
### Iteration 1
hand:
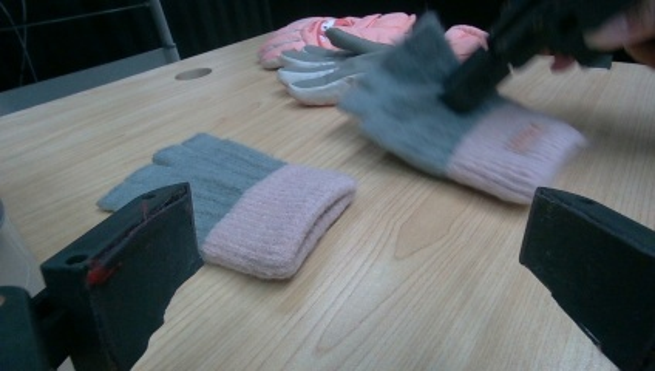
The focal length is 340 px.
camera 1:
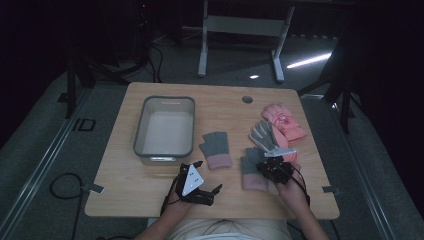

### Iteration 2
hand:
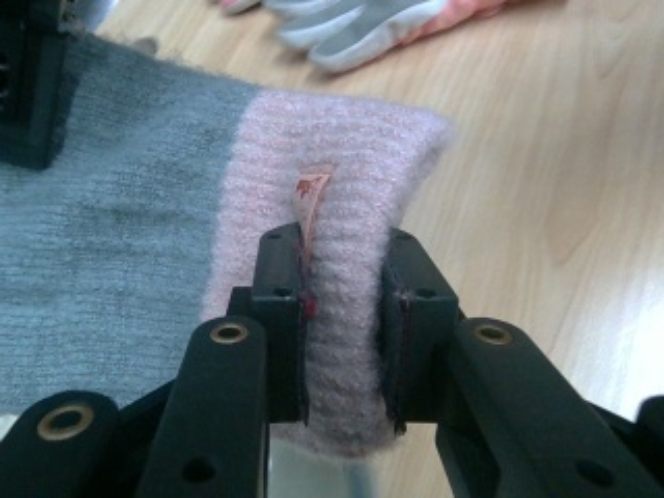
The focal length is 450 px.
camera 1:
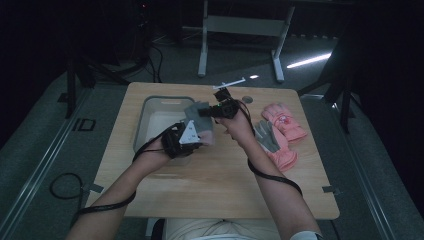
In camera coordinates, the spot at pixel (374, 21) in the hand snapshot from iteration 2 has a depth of 314mm.
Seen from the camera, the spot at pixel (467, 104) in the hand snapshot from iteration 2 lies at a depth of 296mm.
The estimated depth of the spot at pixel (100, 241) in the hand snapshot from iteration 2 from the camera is 135mm.
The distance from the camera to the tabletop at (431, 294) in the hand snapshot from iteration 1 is 149mm.
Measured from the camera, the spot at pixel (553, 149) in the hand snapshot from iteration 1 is 193mm away.
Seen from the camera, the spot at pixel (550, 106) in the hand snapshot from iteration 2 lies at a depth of 280mm.
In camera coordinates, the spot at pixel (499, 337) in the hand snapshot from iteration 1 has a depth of 131mm.
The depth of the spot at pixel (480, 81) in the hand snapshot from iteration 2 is 302mm.
